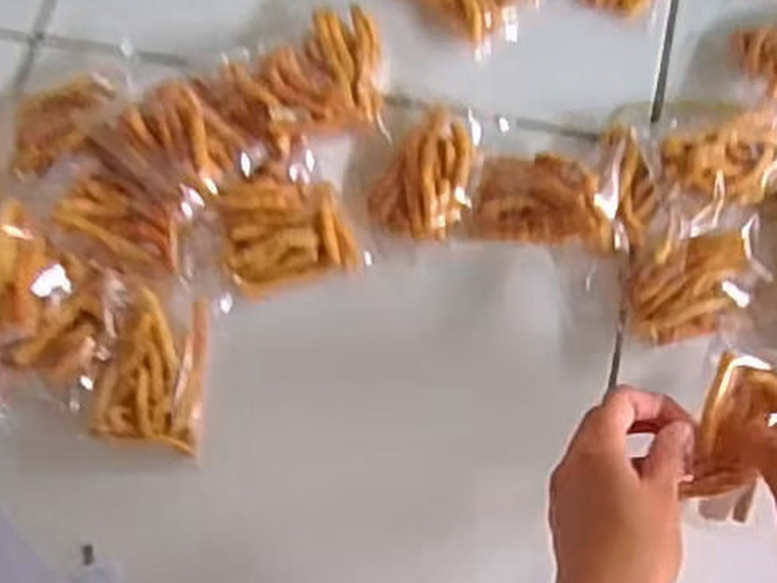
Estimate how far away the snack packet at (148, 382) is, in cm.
55.6
